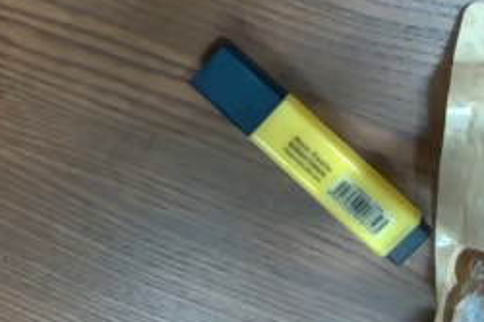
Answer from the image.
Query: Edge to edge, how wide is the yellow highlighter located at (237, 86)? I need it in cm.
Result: 2.4
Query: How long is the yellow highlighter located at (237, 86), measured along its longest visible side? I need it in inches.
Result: 4.5
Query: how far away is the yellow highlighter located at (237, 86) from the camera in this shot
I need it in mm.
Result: 251
